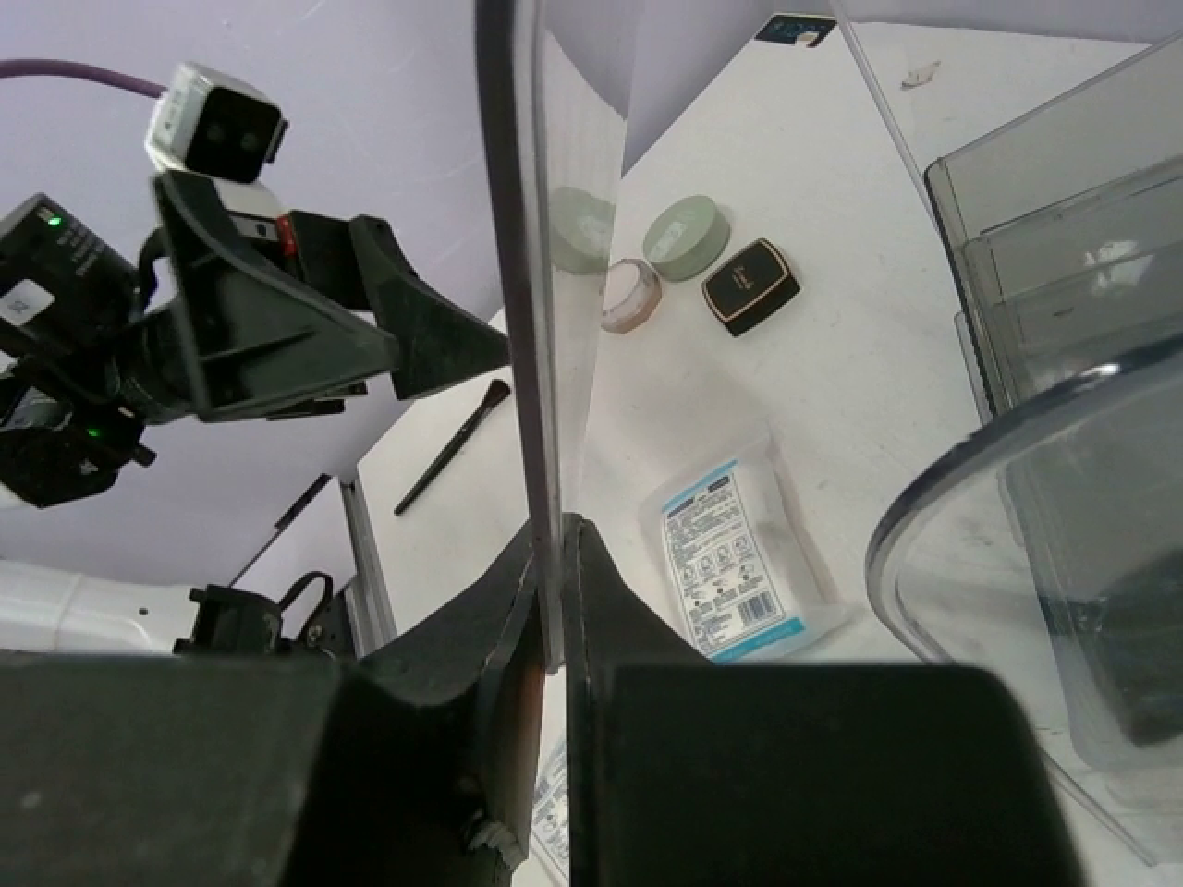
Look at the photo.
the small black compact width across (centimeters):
6.5
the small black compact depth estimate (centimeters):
55.5
